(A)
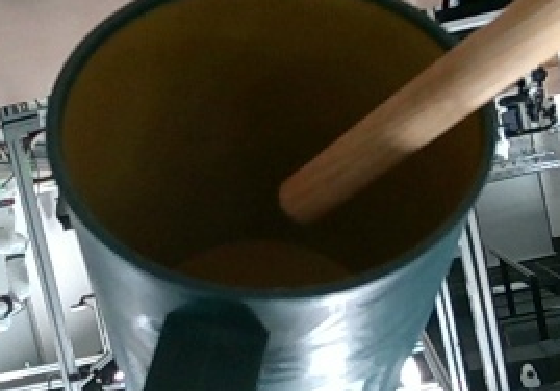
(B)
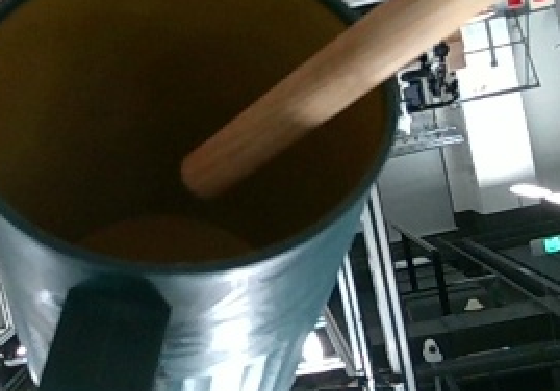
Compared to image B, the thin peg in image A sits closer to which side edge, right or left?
right
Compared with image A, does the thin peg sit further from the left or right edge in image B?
right
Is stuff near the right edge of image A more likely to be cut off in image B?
no
